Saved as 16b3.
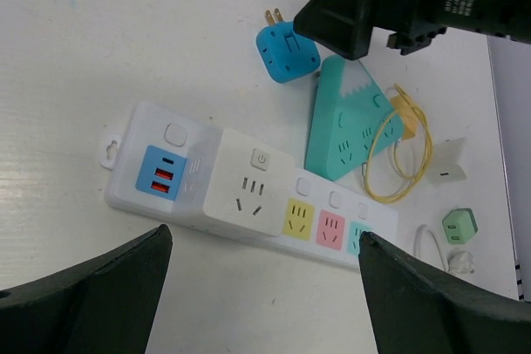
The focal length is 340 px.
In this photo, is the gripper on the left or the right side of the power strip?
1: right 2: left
1
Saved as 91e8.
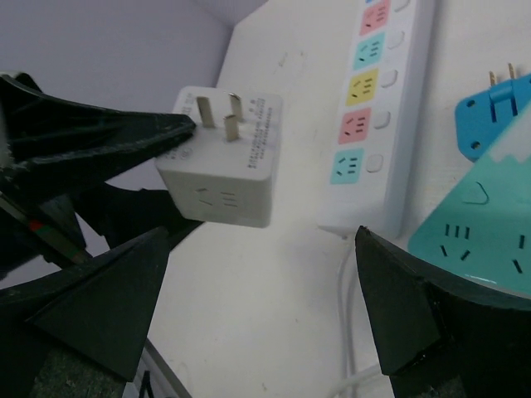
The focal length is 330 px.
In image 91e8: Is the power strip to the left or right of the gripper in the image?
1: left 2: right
2
